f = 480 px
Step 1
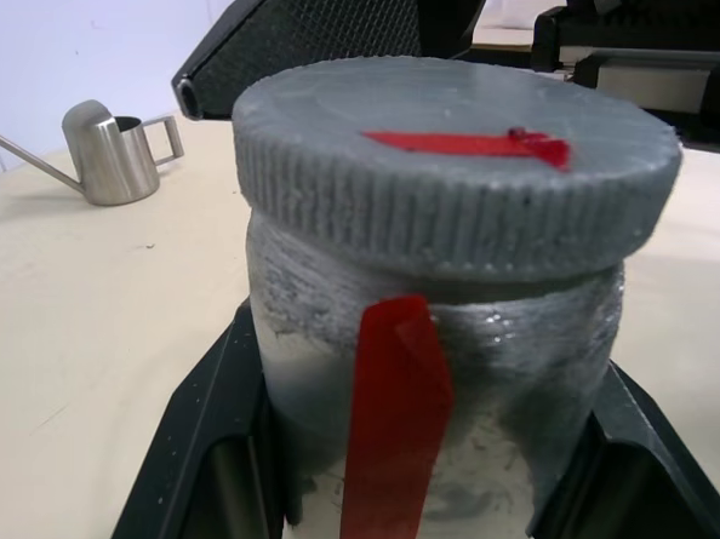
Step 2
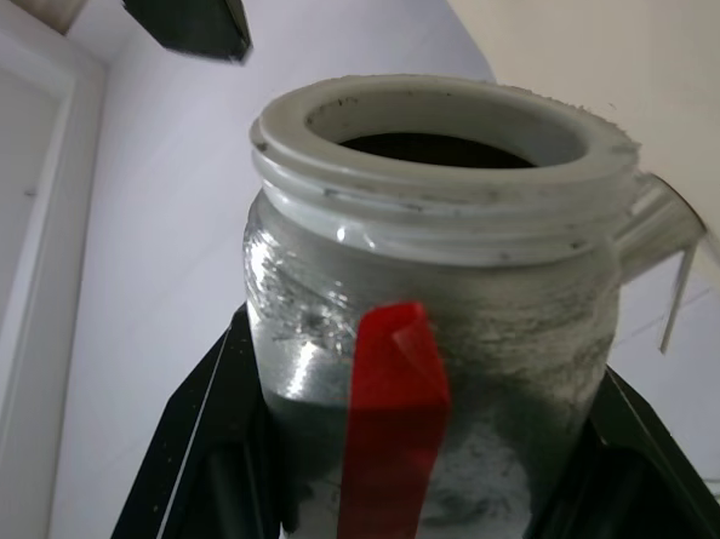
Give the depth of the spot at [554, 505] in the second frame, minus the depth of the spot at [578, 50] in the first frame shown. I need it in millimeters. -34 mm
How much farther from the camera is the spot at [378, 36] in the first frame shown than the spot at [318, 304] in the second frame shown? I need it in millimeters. 22 mm
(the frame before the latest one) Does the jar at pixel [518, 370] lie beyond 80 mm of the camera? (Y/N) N
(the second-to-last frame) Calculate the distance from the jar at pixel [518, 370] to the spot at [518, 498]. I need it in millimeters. ~19 mm
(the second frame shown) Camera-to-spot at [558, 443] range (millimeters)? ~60 mm
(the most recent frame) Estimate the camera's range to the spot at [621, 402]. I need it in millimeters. ~67 mm
